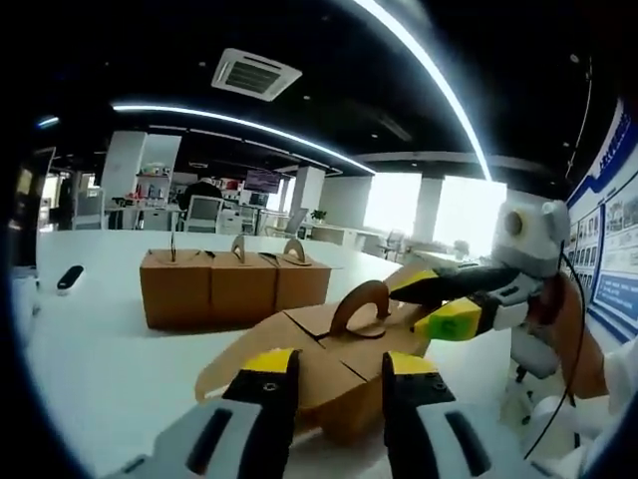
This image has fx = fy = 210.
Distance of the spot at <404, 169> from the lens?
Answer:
4.576 metres
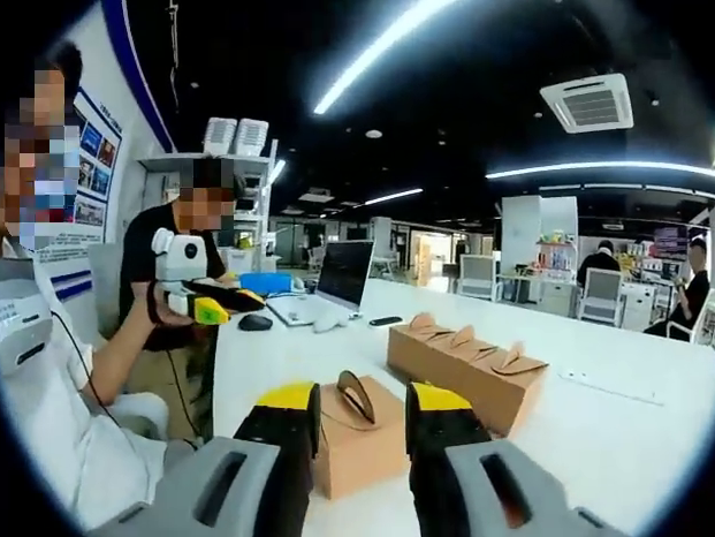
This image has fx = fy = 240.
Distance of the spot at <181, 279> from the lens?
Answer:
0.274 metres
